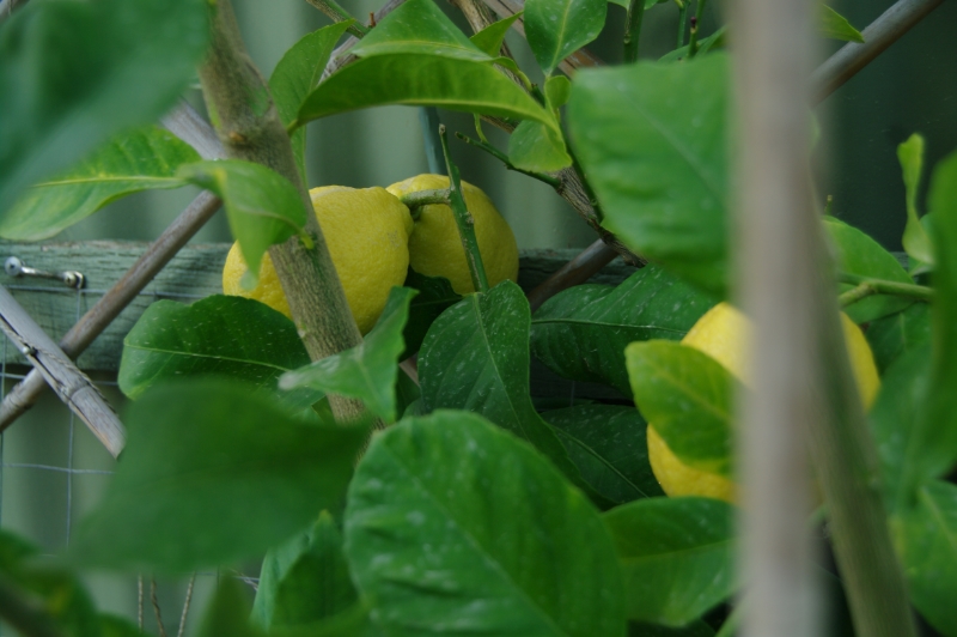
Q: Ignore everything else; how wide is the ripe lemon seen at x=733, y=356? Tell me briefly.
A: Best guess: 5.8 centimeters.
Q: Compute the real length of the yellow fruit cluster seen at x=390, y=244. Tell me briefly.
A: Looks like 13.7 centimeters.
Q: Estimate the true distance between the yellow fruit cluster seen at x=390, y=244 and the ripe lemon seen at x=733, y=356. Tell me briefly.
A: Best guess: 19.7 centimeters.
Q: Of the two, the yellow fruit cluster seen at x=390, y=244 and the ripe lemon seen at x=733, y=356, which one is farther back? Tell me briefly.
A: the yellow fruit cluster
